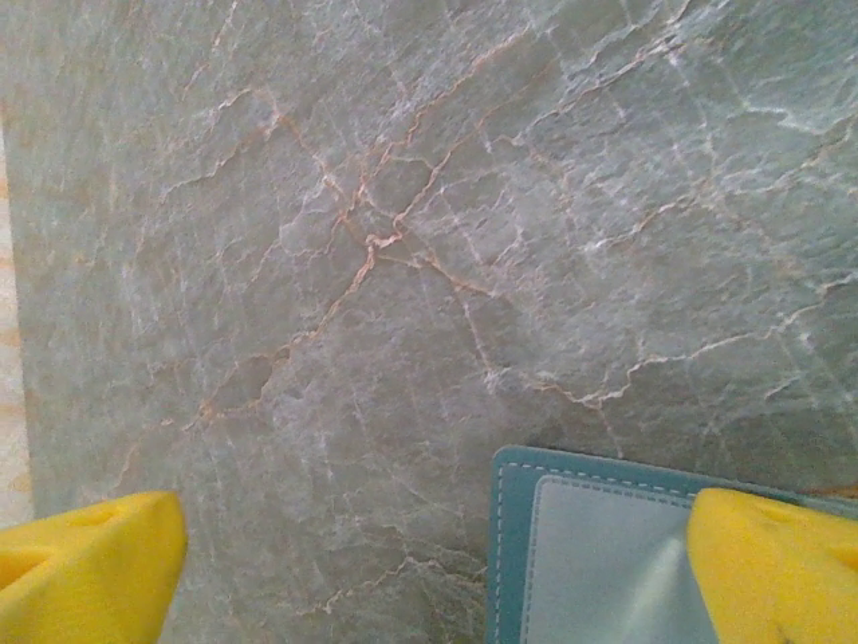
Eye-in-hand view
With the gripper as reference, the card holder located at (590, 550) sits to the right.
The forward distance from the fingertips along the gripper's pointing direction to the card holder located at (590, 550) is 8 mm.
